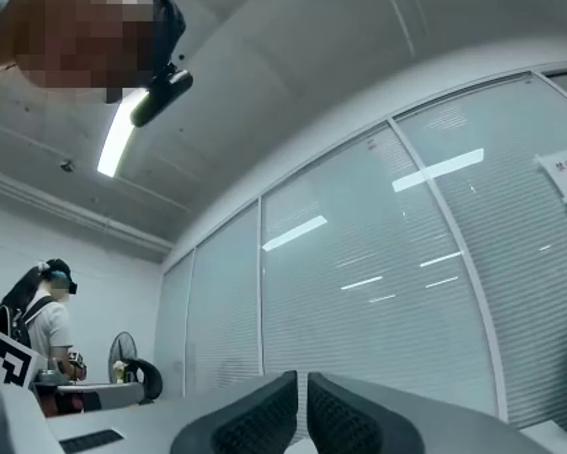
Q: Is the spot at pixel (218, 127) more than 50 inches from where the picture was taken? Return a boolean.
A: true
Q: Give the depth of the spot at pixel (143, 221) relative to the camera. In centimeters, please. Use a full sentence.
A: In this image, the depth of the spot at pixel (143, 221) is roughly 360.5 centimeters.
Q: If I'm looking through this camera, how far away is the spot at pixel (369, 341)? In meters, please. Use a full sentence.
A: From the lens, the spot at pixel (369, 341) is about 0.724 meters away.
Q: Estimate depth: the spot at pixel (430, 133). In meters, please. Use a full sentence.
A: The distance from the camera to the spot at pixel (430, 133) is 0.980 meters.
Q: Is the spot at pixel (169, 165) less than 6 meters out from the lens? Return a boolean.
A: true
